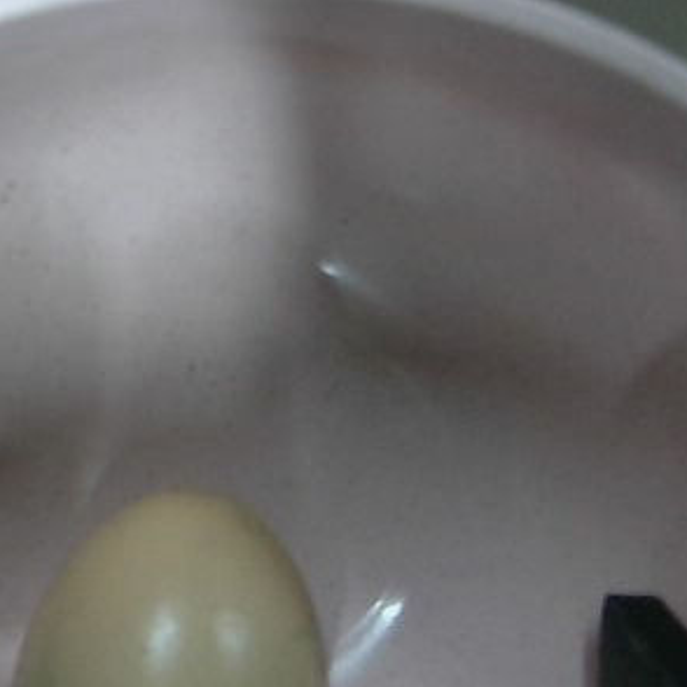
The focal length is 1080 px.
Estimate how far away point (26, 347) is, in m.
0.156
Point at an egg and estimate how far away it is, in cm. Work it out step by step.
Pixel: (171, 655)
Edge pixels: (22, 647), (323, 647)
Size in pixels = 323 - 22 = 301 px
Physical size ~ 4.1 cm
Depth = focal length * physical size / size in pixels = 1080 * 4.1 / 301 = 14.7 cm
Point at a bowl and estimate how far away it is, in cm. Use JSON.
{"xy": [391, 253], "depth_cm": 15.1}
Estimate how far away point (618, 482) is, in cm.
14.6
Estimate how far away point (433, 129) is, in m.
0.140
